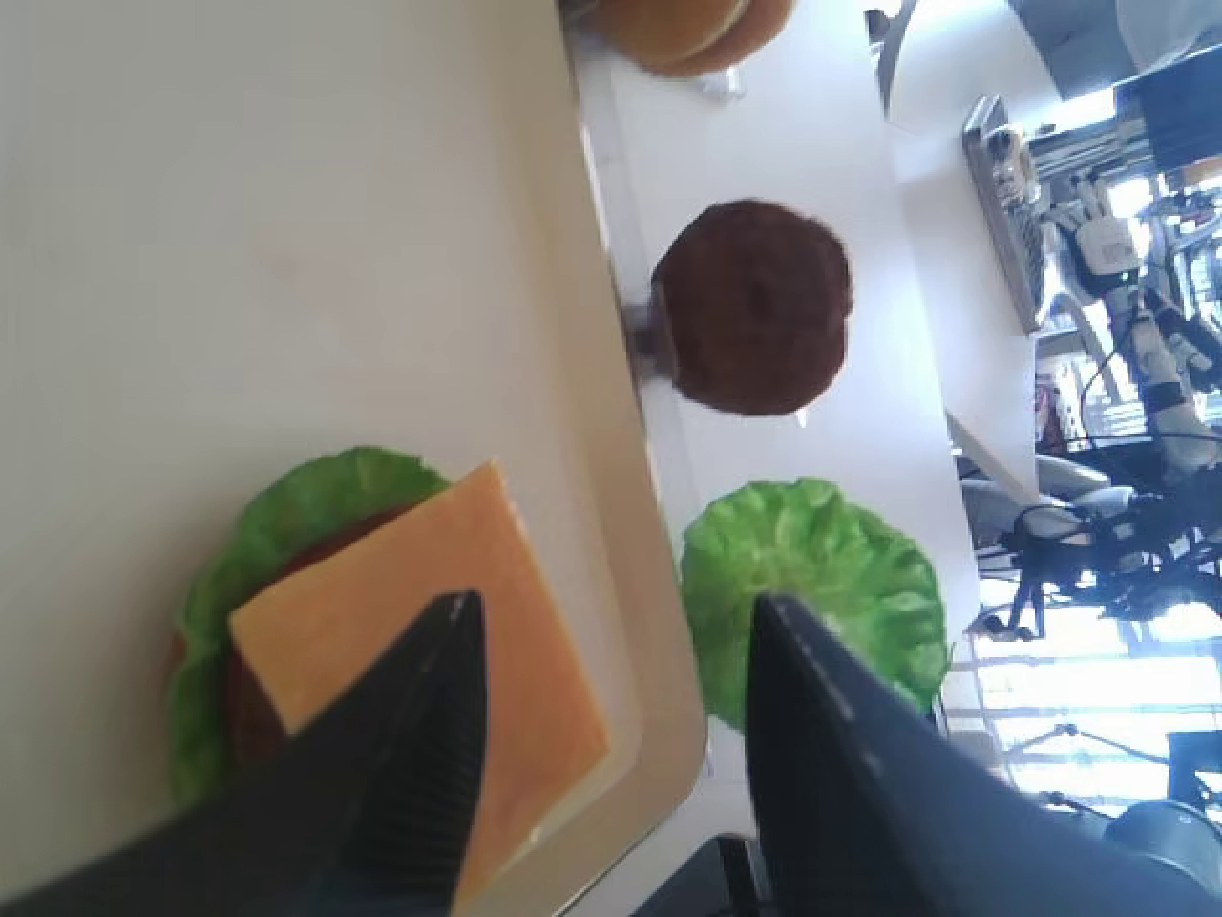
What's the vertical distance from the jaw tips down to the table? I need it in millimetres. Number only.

136

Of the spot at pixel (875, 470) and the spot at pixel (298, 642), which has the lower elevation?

spot at pixel (875, 470)

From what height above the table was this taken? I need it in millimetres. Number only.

207

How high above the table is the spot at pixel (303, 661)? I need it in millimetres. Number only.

27

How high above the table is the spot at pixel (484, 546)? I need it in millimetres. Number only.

33

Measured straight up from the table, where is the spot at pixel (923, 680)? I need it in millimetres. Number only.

82

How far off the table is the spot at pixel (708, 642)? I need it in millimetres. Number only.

0

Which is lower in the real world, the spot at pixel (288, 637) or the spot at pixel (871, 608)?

spot at pixel (288, 637)

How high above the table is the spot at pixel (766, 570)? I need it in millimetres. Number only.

26

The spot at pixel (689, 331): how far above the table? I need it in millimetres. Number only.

19

